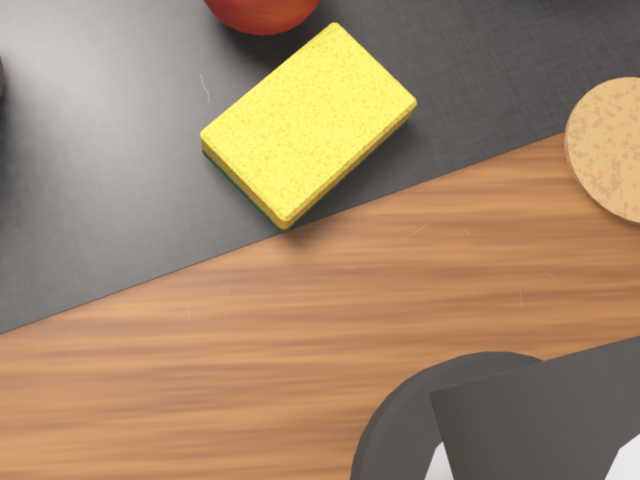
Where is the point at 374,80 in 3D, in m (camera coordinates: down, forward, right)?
(-0.080, 0.384, 0.027)

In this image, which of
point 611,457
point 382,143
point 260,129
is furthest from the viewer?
point 382,143

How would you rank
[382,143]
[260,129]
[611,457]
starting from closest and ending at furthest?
[611,457], [260,129], [382,143]

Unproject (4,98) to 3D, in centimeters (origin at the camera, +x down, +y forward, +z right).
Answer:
(-7.1, 38.5, -15.9)

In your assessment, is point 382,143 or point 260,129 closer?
point 260,129

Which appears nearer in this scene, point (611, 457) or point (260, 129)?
point (611, 457)

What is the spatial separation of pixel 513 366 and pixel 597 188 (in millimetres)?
120

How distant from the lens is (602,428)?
0.185 meters

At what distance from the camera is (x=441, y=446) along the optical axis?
32.7 centimetres

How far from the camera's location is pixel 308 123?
0.374m

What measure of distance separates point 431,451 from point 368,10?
0.238 m

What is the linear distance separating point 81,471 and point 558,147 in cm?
29.3

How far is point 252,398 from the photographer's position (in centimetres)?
36.3

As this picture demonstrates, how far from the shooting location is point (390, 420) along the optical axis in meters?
0.334

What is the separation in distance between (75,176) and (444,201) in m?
0.188

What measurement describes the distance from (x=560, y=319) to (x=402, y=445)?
116mm

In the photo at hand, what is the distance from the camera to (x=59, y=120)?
1.265ft

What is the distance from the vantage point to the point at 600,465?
18.5cm

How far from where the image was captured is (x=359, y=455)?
34.4cm

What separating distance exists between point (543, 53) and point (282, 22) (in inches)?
6.00

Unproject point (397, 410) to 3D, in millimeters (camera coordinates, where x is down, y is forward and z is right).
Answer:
(75, 335, 34)

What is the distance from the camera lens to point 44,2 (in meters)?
0.401

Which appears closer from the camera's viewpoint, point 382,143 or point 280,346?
point 280,346
